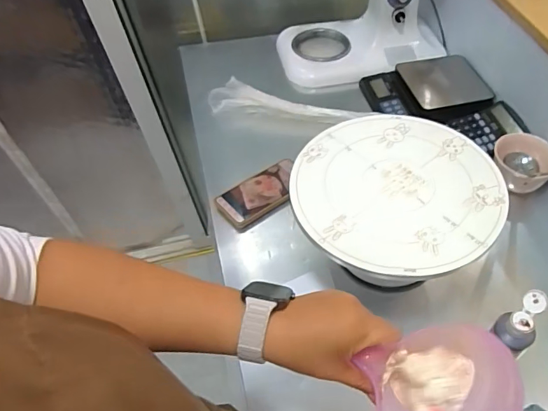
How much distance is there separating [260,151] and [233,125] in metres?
0.074

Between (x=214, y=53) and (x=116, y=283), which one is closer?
(x=116, y=283)

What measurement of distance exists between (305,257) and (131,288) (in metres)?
0.356

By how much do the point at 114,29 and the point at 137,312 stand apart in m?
1.022

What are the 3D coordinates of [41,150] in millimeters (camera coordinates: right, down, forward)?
(-717, -161, 1569)

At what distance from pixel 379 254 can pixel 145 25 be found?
5.810 ft

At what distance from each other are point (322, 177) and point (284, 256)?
0.163 m

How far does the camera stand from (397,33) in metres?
0.985

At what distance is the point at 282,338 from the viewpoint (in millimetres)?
347

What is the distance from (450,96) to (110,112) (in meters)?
1.029

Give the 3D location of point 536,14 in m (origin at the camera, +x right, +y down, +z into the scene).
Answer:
(0.514, -0.374, 0.803)

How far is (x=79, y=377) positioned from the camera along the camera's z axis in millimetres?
239

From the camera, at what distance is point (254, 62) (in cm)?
109.4

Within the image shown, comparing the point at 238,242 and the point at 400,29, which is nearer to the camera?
the point at 238,242

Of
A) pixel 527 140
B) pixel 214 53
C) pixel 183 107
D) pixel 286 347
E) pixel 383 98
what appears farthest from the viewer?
pixel 183 107

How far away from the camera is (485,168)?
22.57 inches

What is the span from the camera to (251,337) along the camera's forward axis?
13.67 inches

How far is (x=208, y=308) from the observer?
0.366 meters

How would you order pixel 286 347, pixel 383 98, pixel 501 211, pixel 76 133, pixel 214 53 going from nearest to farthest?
pixel 286 347 → pixel 501 211 → pixel 383 98 → pixel 214 53 → pixel 76 133

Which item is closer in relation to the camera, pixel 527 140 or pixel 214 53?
pixel 527 140

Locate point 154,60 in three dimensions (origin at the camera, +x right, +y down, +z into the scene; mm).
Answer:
(-490, -616, 2090)

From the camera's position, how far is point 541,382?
2.104 ft

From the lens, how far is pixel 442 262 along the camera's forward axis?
477 mm
